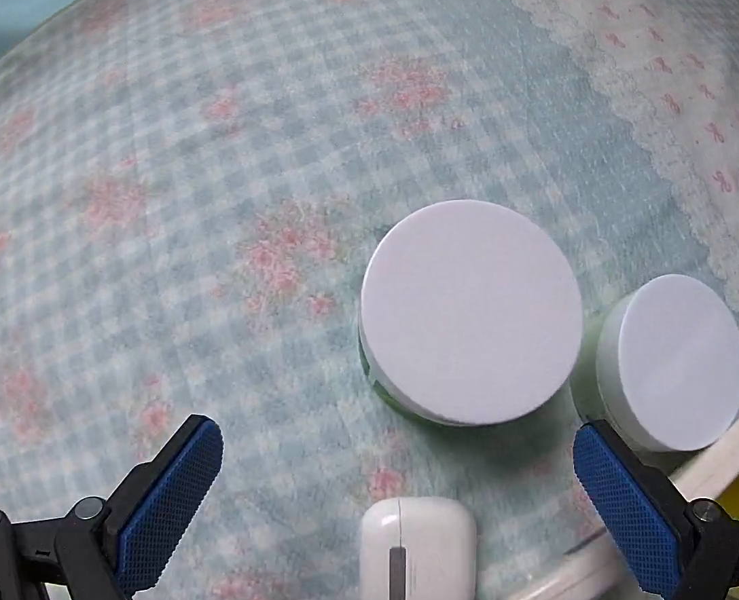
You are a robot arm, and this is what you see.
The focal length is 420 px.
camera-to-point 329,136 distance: 19 centimetres
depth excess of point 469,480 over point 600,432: 5 centimetres
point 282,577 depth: 14 centimetres
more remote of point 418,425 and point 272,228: point 272,228
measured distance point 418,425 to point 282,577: 8 centimetres
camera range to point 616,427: 13 centimetres
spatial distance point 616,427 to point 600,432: 4 centimetres
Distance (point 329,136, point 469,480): 17 centimetres
